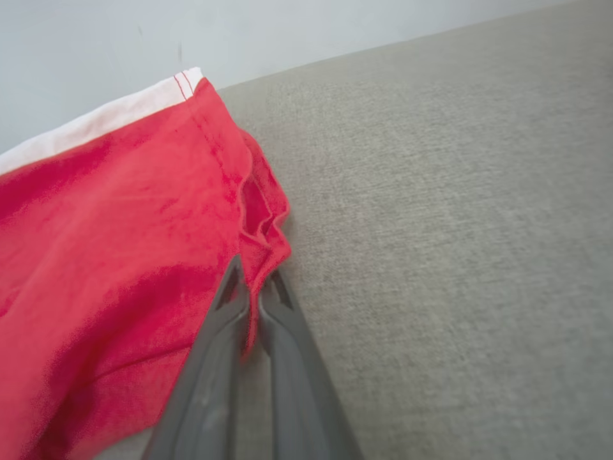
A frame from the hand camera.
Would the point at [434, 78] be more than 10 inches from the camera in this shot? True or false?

False.

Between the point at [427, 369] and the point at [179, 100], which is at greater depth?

point at [179, 100]

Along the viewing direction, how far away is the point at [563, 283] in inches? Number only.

3.7

